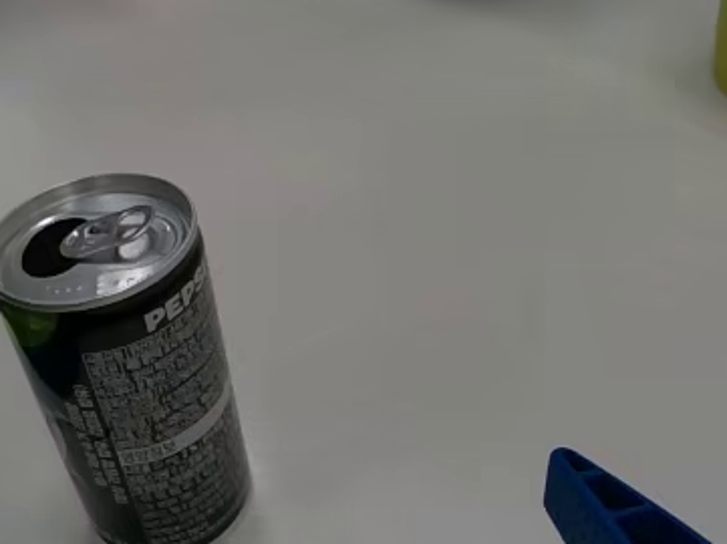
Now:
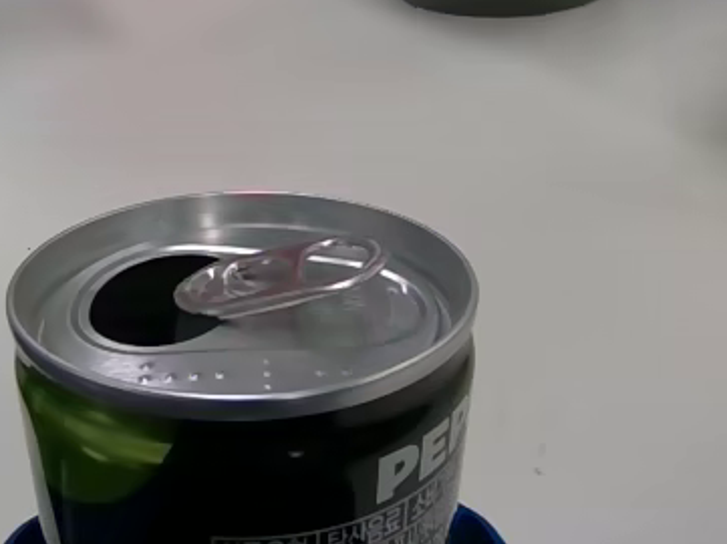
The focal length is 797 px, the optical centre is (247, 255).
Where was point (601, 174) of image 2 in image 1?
[588, 120]
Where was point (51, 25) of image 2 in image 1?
[60, 2]
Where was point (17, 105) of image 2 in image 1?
[42, 76]
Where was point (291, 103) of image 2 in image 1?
[302, 67]
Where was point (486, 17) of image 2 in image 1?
out of view
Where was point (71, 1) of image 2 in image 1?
out of view
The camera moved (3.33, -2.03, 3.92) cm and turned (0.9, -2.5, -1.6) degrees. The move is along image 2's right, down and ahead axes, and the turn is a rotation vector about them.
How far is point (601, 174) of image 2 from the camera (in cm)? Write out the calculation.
Match in image 1: (588, 120)
Lens distortion: small
Corrected for the turn = (588, 120) rotated by (-0.9, 2.5, 1.6) degrees = (633, 140)
Disparity in y = 140 - 174 = -34 px
Pixels from centre = 140 - 255 = -115 px
Depth = (focal length × move down - pixels from centre × move ahead) / disparity = (797 × (-2.03) - (-115) × 3.92) / (-34) = (-1617.91 - (-450.8)) / (-34) = -1167.11 / (-34) = 34.3 cm
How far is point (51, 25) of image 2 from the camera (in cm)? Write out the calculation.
Match in image 1: (60, 2)
Lens distortion: small
Corrected for the turn = (60, 2) rotated by (-0.9, 2.5, 1.6) degrees = (104, 13)
Disparity in x = 104 - 51 = 53 px
Pixels from centre = 104 - 247 = -143 px
Depth = (focal length × move right - pixels from centre × move ahead) / disparity = (797 × 3.33 - (-143) × 3.92) / 53 = (2654.01 - (-560.56)) / 53 = 3214.57 / 53 = 60.7 cm
